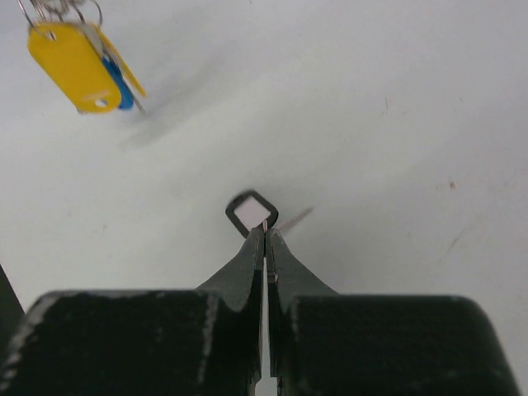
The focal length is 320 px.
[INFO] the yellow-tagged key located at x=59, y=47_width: 25 millimeters
